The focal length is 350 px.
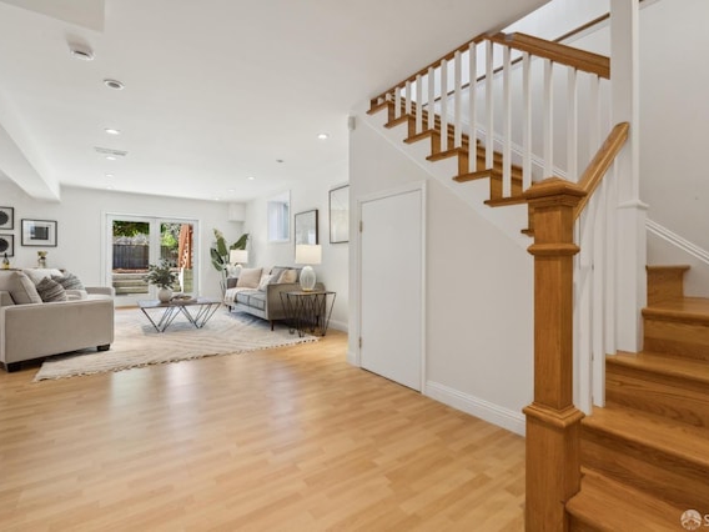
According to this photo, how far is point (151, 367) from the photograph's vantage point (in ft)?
11.5

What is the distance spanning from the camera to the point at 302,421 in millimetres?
2325

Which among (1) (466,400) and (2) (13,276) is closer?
(1) (466,400)

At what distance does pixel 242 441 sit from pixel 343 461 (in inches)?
25.2

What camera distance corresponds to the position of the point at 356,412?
245 cm

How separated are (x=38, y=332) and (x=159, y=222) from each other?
5.05 metres

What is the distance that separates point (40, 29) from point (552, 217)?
321 centimetres

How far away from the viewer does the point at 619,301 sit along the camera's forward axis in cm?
154

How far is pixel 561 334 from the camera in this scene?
1.11m

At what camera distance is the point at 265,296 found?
17.4 ft

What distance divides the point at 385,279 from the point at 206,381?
5.93 feet

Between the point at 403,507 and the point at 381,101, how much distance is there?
3.09 meters

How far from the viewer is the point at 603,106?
94.9 inches

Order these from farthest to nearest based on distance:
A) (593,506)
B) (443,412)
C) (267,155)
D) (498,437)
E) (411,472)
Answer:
(267,155) → (443,412) → (498,437) → (411,472) → (593,506)

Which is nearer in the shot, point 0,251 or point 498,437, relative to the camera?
point 498,437

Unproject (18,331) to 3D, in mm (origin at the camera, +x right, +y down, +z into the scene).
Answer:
(-3177, 621, 3424)

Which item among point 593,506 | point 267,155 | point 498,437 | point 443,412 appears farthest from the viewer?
point 267,155

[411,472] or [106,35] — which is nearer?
[411,472]

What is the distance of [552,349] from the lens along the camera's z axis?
44.1 inches

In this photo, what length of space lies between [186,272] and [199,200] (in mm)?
1749

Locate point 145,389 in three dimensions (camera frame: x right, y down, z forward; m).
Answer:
(-1.72, 1.01, 2.94)

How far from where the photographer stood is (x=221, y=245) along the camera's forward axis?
812 centimetres

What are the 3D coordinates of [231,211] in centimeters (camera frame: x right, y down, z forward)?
(-304, -135, 880)
